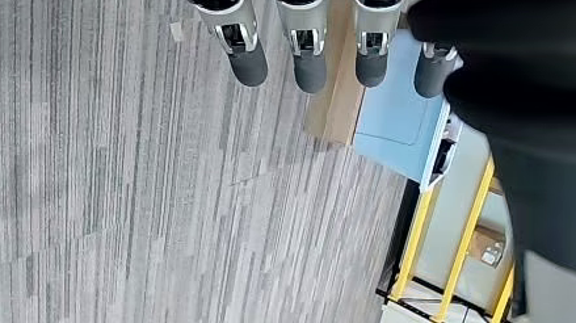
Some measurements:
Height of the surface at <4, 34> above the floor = 0.0 centimeters
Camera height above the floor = 63.0 centimeters
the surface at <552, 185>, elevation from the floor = 63.3 centimeters
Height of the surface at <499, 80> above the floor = 61.9 centimeters
